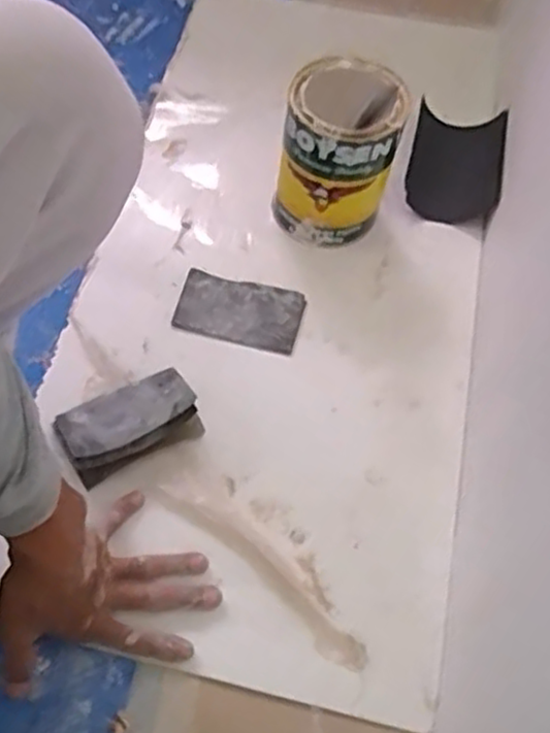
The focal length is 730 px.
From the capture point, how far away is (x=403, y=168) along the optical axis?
31.40 inches

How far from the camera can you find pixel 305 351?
27.66 inches

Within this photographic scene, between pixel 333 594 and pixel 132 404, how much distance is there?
0.745 ft

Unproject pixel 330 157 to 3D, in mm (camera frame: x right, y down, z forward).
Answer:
(45, -178, 676)

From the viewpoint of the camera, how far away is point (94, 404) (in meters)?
0.622

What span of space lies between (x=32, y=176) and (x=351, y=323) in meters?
0.423

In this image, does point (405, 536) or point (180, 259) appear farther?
point (180, 259)

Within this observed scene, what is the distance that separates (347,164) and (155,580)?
0.396 meters

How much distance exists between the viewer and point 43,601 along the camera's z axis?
462 mm

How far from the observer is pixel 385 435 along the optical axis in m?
0.656

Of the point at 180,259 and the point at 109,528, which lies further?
the point at 180,259

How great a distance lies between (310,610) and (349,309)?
1.000 feet

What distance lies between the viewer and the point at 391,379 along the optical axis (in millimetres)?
691

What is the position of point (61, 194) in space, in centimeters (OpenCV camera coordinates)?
(-10.5, -8.2, 35.9)

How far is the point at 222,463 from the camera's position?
0.617 metres

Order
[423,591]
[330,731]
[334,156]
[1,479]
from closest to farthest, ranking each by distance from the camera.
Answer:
[1,479] → [330,731] → [423,591] → [334,156]

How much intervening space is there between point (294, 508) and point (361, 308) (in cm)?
23.1

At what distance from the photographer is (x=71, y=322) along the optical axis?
67.8 centimetres

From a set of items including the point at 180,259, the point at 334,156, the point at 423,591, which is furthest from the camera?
the point at 180,259

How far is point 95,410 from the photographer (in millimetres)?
620

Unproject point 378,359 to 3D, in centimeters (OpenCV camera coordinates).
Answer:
(9.4, -0.3, 70.6)

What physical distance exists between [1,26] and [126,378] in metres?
0.346

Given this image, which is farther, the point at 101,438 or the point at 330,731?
the point at 101,438
